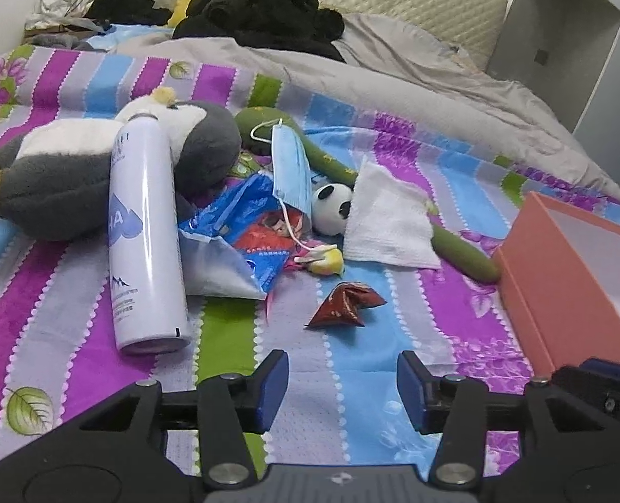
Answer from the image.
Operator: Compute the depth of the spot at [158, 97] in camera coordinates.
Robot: 0.375 m
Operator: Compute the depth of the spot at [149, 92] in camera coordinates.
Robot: 0.556 m
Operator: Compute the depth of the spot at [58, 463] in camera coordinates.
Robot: 0.053 m
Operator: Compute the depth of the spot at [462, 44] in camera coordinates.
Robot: 1.674 m
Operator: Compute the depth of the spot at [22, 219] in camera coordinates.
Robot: 0.258 m
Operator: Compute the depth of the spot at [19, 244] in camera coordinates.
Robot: 0.313 m
